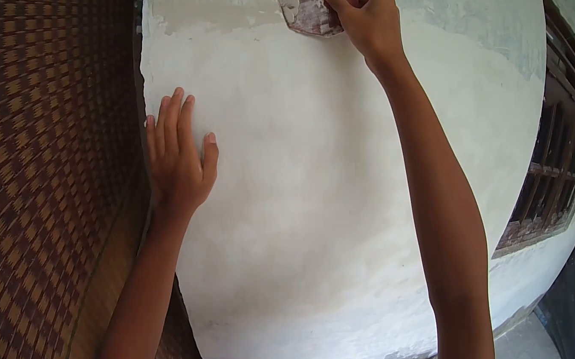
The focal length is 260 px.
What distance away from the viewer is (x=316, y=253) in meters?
0.473

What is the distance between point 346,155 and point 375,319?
1.759 ft

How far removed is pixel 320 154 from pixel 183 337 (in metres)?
0.761

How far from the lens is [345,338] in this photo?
0.672 metres

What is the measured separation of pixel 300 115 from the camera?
35.7 cm

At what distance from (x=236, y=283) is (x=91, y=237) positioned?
291 mm

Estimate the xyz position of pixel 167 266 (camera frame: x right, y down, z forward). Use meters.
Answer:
(-0.161, 0.117, 0.312)

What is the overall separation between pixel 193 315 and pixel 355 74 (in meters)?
0.578

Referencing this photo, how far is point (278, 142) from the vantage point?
369mm

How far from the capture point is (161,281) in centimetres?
30.1

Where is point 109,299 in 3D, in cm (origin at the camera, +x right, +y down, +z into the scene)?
(-27.1, 18.3, 30.2)

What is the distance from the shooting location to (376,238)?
1.592ft

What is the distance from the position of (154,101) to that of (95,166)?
137 millimetres

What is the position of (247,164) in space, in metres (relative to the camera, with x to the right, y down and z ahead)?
(-0.057, -0.022, 0.377)

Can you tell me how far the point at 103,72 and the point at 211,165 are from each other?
0.248 m

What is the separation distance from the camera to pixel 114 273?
33.5 centimetres

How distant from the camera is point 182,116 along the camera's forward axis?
12.05 inches

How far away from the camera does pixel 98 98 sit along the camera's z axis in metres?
0.314
